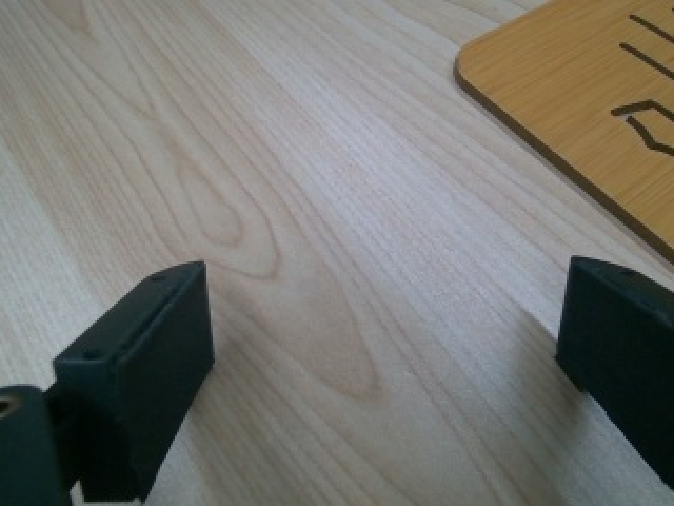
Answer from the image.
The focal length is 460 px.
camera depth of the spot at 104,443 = 6 cm.
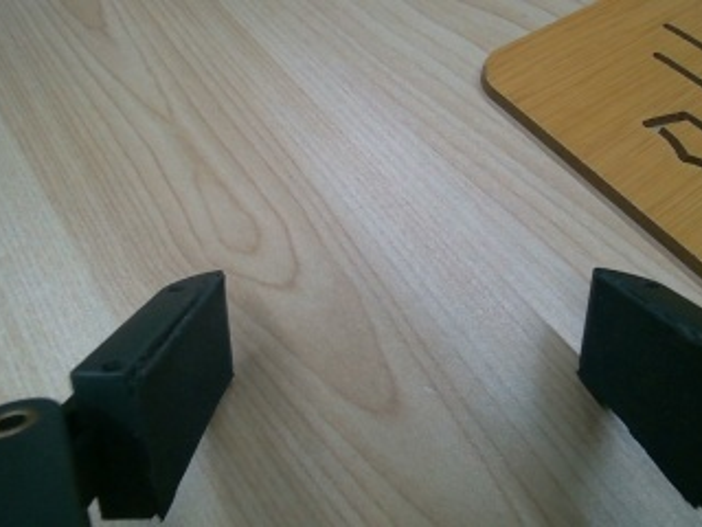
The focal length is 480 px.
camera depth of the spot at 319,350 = 10 cm.
